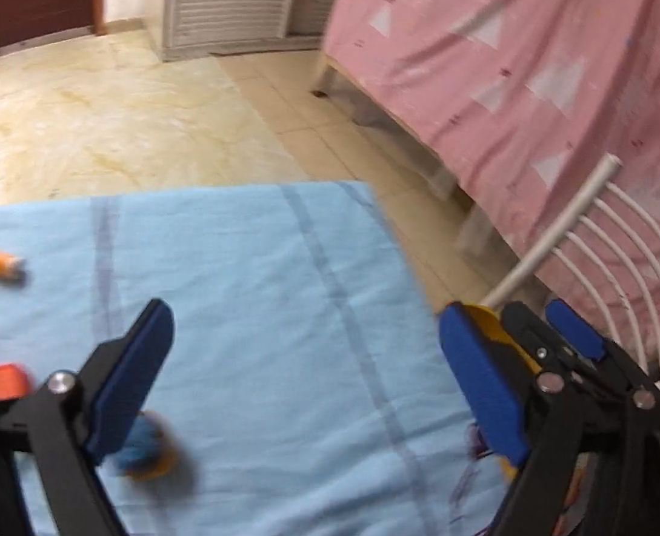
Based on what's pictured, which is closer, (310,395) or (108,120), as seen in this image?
(310,395)

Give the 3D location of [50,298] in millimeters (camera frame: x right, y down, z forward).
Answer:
(-193, 30, 208)

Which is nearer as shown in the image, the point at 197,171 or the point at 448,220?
the point at 197,171

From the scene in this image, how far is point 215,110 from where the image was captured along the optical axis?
5.094 ft

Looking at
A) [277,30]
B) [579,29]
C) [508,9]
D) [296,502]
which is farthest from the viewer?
[277,30]

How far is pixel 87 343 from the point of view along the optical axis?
0.20 metres

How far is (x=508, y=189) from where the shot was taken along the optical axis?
1.19 meters

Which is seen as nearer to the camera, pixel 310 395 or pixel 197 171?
pixel 310 395

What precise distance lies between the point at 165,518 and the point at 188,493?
0.071 ft

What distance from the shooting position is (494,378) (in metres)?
0.09

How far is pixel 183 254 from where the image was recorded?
0.864 feet

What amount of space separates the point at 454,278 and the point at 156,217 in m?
1.26

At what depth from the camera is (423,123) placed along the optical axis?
1369 mm

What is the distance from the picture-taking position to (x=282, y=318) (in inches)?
10.18

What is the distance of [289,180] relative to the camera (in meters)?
1.43

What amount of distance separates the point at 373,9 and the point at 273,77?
28.86 inches

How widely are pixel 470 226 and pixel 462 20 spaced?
2.582 feet

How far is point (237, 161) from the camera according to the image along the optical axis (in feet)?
4.63

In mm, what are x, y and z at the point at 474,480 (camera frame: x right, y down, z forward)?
(103, 155, 222)

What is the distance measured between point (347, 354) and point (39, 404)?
21.2cm

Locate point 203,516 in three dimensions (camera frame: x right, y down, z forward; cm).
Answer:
(-6.7, 14.5, 16.9)

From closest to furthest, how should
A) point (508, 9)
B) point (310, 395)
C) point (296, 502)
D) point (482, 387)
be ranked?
point (482, 387), point (296, 502), point (310, 395), point (508, 9)

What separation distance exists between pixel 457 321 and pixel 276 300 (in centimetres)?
17.2
